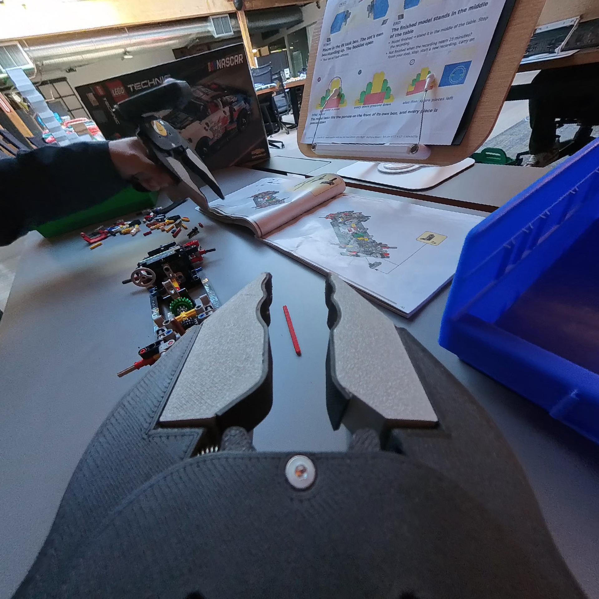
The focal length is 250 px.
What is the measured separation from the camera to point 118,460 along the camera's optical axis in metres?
0.055

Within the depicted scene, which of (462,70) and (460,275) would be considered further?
(462,70)

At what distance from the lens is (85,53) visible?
4979mm

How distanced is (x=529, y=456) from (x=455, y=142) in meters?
0.349

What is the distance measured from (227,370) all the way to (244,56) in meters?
0.872

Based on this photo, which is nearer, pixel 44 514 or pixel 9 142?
pixel 44 514

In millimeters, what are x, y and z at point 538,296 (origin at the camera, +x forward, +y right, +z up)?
(214, 203, 3)

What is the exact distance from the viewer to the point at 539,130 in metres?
1.516

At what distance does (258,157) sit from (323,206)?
50.4 cm

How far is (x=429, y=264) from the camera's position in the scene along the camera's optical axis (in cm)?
26.9

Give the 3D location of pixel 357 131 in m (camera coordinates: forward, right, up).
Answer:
(0.412, 0.095, 0.275)

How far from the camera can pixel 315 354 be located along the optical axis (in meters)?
0.216

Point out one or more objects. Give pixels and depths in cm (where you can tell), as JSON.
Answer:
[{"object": "thin red axle", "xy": [291, 330], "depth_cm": 23.5}, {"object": "sheet", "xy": [405, 81], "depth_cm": 35.6}, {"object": "blue bin", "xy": [534, 291], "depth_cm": 21.8}, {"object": "part-built chassis", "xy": [168, 285], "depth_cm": 25.7}, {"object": "green tray", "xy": [97, 210]}]

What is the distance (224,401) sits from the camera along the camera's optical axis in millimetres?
67

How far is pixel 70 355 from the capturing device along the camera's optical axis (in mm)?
275

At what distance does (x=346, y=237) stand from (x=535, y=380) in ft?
0.829

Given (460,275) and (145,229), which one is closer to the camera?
(460,275)

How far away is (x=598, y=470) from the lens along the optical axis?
0.129 m
